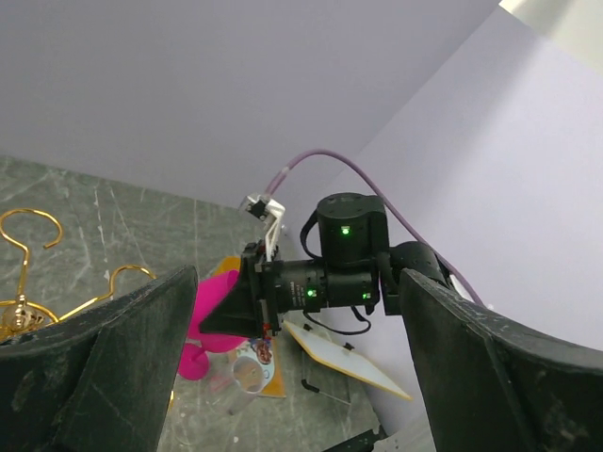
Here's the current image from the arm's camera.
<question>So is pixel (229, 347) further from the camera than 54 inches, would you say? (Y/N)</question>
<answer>N.</answer>
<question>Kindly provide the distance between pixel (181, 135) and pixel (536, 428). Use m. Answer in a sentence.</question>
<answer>The direct distance between pixel (181, 135) and pixel (536, 428) works out to 0.901 meters.</answer>
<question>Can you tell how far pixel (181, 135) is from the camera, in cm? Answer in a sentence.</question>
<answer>Relative to the camera, pixel (181, 135) sits at a depth of 86.5 centimeters.</answer>
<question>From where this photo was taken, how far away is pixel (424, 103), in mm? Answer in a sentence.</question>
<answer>From where the picture was taken, pixel (424, 103) is about 1025 millimeters away.</answer>
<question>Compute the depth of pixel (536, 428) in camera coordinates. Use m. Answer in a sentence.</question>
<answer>In camera coordinates, pixel (536, 428) has a depth of 0.062 meters.</answer>
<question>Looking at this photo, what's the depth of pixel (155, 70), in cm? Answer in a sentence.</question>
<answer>Along the camera's viewing axis, pixel (155, 70) is 72.2 centimeters out.</answer>
